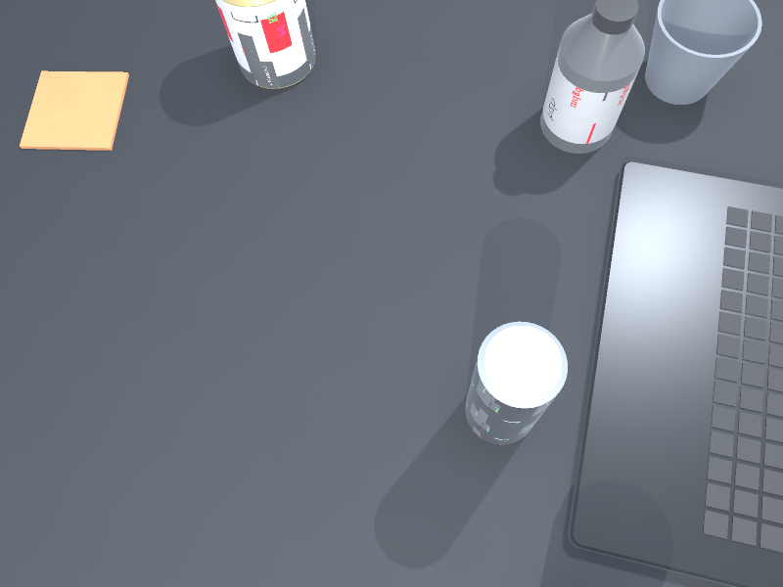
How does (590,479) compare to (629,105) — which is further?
(629,105)

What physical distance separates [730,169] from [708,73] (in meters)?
0.085

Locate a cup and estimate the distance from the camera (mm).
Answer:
[700, 33], 618 mm

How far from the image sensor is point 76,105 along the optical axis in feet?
2.126

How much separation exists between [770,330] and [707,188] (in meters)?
0.129

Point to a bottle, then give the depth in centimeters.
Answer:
(592, 76), 51.9 centimeters

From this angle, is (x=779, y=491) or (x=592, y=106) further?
(x=592, y=106)

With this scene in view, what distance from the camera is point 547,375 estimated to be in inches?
15.77

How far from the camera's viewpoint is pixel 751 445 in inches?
19.61

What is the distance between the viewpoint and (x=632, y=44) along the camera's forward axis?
1.676 feet

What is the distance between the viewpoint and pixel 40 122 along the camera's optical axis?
0.642 m

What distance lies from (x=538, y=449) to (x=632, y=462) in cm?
6.7

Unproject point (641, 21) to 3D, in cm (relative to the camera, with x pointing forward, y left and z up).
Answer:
(66.1, -24.0, 26.1)

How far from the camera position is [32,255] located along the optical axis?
0.595 m

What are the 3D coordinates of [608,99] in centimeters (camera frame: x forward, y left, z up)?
(54.0, -17.0, 15.2)

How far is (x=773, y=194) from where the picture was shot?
0.574 m

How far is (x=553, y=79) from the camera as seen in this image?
0.562 metres

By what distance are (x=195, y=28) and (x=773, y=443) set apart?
0.626m

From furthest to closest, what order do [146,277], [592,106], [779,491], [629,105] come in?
[629,105] → [146,277] → [592,106] → [779,491]
